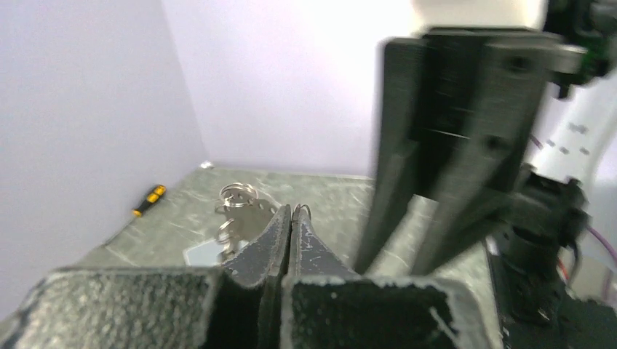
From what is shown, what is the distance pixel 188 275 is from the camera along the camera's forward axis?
0.034m

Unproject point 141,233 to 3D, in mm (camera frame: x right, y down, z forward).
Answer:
(-345, 117, 648)

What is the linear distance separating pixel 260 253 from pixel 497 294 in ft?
1.464

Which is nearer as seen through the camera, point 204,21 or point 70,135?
point 70,135

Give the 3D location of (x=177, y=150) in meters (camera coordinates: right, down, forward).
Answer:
(-0.341, -0.069, 0.819)

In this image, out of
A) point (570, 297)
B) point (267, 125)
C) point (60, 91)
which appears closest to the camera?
point (570, 297)

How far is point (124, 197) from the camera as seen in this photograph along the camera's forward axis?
2.237ft

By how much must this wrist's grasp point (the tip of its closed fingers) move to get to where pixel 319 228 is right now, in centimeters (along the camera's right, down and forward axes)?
(2.7, 8.1, 44.3)

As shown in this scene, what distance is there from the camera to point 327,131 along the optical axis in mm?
770

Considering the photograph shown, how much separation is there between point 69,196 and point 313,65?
550 millimetres

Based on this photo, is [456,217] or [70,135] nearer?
[456,217]

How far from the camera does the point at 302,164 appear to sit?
841 mm

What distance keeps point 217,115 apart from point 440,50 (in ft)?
2.540

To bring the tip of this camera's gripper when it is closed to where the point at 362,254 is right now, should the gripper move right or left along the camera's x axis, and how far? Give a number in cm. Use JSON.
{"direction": "right", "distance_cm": 3.3}

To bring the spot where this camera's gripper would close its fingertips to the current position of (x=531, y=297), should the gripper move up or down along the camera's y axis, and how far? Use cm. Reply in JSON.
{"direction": "down", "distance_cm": 13.8}

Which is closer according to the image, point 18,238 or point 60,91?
point 18,238

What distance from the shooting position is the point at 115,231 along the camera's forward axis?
66.6 centimetres

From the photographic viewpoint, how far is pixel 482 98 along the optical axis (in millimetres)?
136

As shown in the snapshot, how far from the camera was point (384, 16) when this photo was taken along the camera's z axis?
60.7 centimetres

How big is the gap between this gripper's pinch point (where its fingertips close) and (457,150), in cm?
8.5

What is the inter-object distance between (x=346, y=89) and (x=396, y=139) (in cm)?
57.5

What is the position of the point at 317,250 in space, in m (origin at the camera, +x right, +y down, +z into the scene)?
(0.003, 0.022, 0.092)

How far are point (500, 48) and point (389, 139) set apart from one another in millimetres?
60

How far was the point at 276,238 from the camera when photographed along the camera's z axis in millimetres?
103

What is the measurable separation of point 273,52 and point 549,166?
22.42 inches

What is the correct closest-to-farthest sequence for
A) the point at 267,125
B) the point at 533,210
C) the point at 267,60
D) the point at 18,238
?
the point at 533,210
the point at 18,238
the point at 267,60
the point at 267,125

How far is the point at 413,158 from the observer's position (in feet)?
0.539
